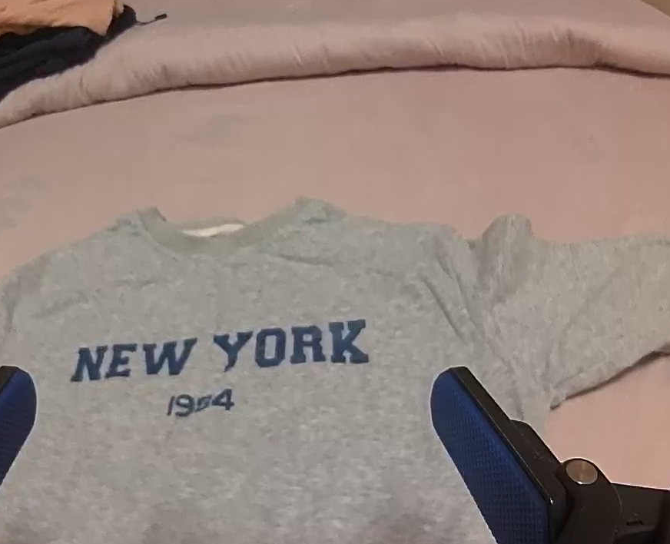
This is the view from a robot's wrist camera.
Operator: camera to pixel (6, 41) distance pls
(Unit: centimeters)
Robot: 59.4 cm
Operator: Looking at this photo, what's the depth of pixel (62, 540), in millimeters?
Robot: 211 mm
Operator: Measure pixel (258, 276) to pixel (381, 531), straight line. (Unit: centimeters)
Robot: 21.4 cm
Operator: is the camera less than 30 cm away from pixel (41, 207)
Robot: no
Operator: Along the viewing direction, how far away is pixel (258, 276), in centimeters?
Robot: 36.7 cm
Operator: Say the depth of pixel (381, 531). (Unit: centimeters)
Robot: 22.4 cm
